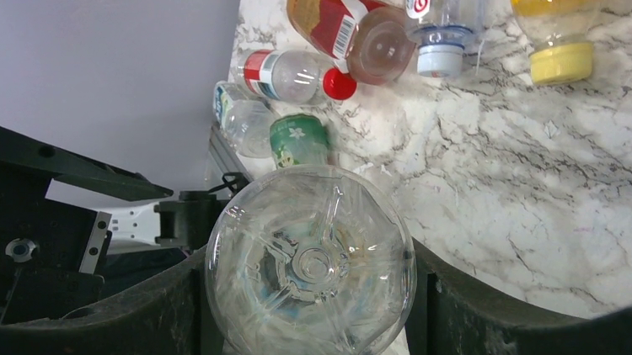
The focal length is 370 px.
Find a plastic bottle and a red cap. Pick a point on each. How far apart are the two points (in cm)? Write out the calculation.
Plastic bottle: pixel (291, 76), depth ≈ 41.6 cm
Red cap: pixel (338, 82), depth ≈ 35.2 cm
Gap across the image ≈ 5.9 cm
Depth gap = 41.6 - 35.2 = 6.4 cm
Distance = sqrt(gap across the image^2 + depth gap^2) = sqrt(5.9^2 + 6.4^2) = 8.7 cm
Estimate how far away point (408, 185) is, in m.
0.34
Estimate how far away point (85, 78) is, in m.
0.64
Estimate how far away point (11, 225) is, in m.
0.23
